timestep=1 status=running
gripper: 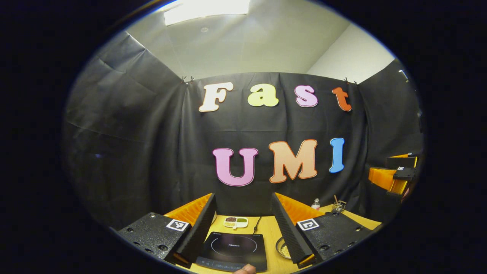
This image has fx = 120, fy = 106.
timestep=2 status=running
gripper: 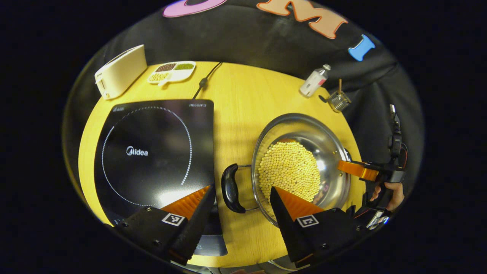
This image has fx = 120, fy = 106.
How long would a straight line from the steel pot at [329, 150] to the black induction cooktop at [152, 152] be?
roughly 37.6 cm

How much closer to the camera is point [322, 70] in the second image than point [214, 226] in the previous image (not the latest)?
26.5 cm

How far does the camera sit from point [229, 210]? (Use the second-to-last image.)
roughly 71.3 cm

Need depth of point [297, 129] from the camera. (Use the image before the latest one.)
roughly 75.3 cm

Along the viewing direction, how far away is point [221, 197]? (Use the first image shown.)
roughly 73.0 cm

